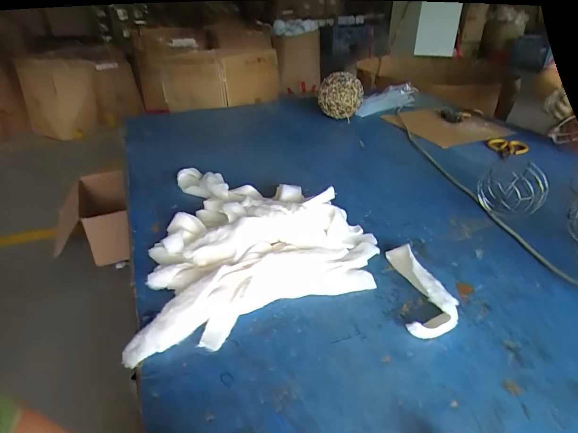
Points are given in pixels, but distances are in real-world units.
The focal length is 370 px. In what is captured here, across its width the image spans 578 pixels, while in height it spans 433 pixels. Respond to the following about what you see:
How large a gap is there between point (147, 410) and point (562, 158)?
1.259 meters

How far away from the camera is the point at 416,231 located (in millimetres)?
728

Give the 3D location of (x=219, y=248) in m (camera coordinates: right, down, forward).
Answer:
(-0.111, 0.052, 0.593)

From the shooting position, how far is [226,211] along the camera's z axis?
0.659 meters

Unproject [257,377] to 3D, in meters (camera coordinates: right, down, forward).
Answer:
(-0.038, 0.192, 0.441)

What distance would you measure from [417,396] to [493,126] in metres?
1.284

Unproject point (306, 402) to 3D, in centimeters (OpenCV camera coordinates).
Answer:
(1.9, 20.9, 41.4)

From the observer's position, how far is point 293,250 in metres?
0.595

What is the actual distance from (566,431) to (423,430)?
0.507ft

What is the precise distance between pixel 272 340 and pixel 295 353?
36 millimetres

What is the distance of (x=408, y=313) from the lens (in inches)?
21.22

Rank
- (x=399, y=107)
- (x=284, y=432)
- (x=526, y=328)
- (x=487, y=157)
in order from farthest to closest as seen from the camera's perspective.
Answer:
(x=399, y=107), (x=487, y=157), (x=526, y=328), (x=284, y=432)

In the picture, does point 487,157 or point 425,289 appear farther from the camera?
point 487,157

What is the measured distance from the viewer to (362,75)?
244.5 centimetres

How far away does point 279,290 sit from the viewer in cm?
55.3

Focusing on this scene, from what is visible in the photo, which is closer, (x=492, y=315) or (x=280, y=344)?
(x=280, y=344)

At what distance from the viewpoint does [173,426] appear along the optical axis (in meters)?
0.392

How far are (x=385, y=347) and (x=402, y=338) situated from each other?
0.028 meters

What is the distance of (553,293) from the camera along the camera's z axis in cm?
58.1

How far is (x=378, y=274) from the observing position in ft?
2.013

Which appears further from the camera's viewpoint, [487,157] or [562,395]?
[487,157]

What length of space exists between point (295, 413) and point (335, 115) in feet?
4.021

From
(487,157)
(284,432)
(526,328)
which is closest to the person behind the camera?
(284,432)
